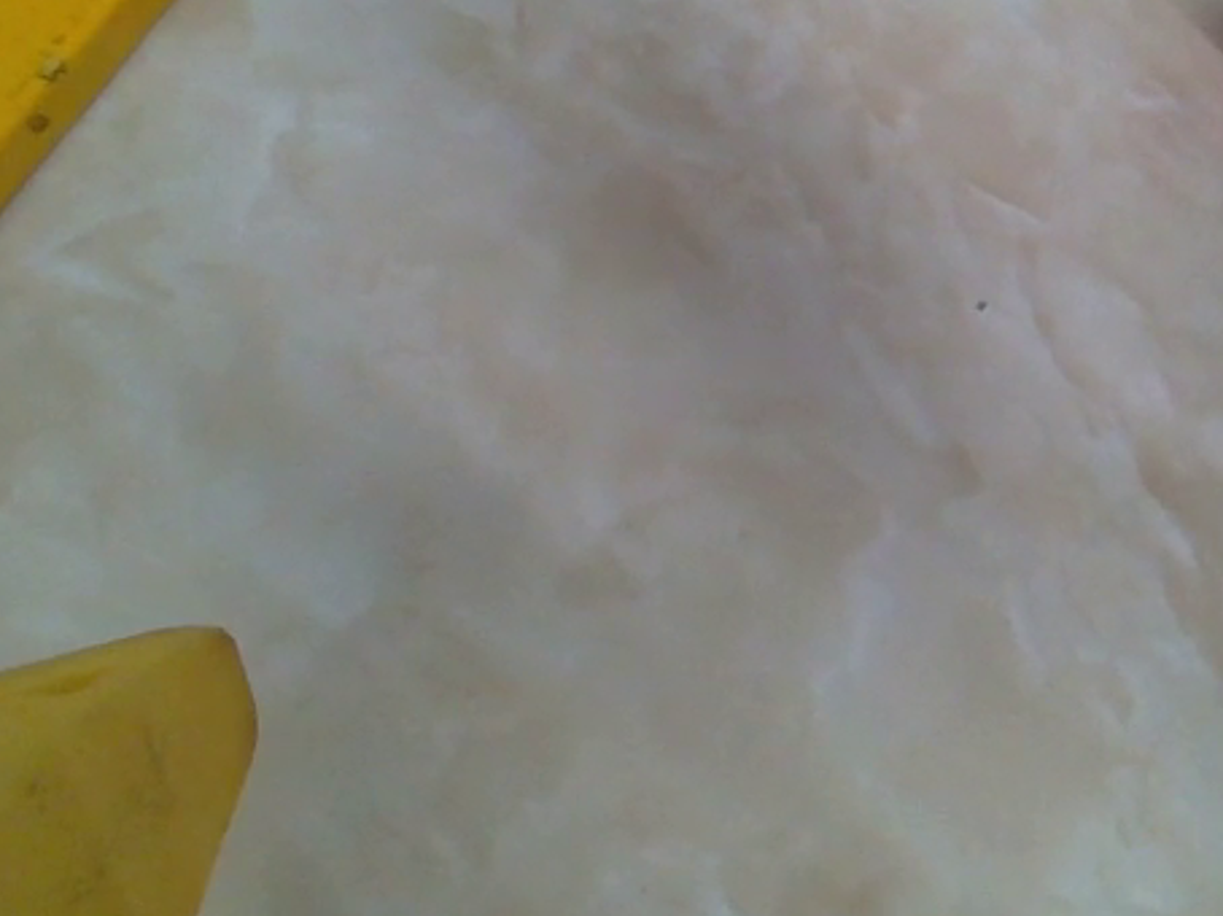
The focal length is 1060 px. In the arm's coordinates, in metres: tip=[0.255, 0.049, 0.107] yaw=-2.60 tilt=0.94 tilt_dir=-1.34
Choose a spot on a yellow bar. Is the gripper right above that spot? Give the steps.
Yellow bar: at (33, 25)
Going straight down, the gripper lands at: (552, 730)
Offset right in the picture ≈ -0.100 m
Offset up in the picture ≈ 0.106 m
Picture right, in the arm's axes = (cos(yaw), sin(yaw)) = (cos(-2.60), sin(-2.60)) = (-0.857, -0.516)
Picture up, in the arm's axes = (-sin(yaw), cos(yaw)) = (0.516, -0.857)
Move = offset right × picture right + offset up × picture up = -0.100 × (-0.857, -0.516) + 0.106 × (0.516, -0.857) = (0.140, -0.039) m
New position = tip + move = (0.255, 0.049) + (0.140, -0.039) = (0.395, 0.010) m
Length of the move = √(0.140² + (-0.039)²) = 0.145 m
Lined up (within 0.02 m)? 0.145 ≥ 0.02, so no
